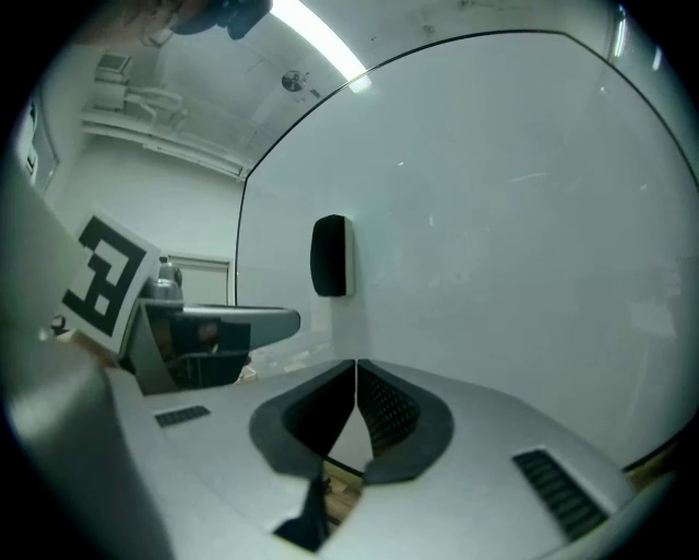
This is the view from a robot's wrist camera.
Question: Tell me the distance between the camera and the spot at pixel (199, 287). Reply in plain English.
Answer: Maybe 143.8 centimetres.

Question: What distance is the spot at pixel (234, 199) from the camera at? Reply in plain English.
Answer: Roughly 177.6 centimetres from the viewpoint.

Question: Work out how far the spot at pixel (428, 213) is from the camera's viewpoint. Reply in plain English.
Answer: I'd estimate 17.4 centimetres.

